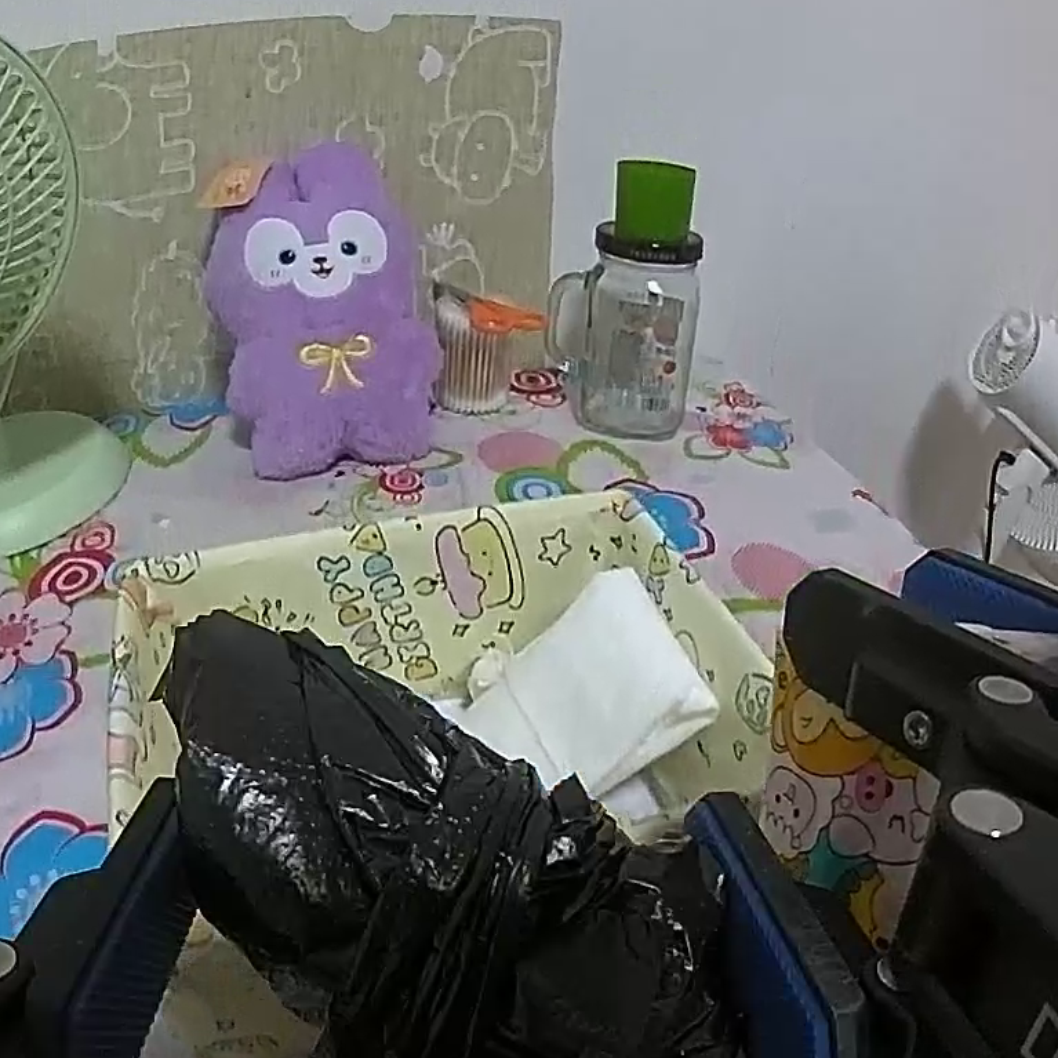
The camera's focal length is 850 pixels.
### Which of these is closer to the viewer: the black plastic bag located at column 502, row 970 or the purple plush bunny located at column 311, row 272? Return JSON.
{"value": "black plastic bag"}

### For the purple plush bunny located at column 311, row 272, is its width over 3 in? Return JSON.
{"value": true}

